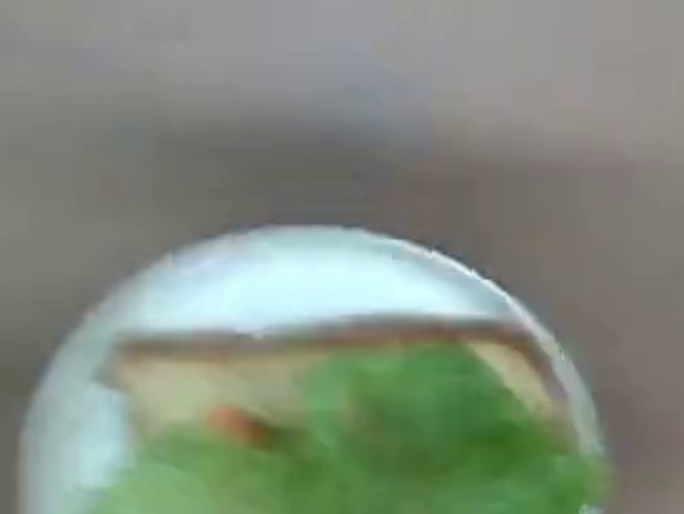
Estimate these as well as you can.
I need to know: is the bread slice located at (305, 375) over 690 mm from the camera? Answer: No.
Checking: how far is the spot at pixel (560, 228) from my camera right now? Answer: 320 mm.
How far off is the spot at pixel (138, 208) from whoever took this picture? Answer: 325 mm.
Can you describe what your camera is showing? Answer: A blurry view shows a slice of bread topped with green leaves and a bit of something orange-red, on a round white plate against a grey-brown surface.
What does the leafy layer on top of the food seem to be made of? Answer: It seems to be made of lettuce or a similar leafy green.
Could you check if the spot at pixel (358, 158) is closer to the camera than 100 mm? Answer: No.
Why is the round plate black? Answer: It isn't black; it's white.
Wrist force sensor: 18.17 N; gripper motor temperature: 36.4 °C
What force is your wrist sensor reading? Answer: My wrist force sensor is reading 18.17 N.
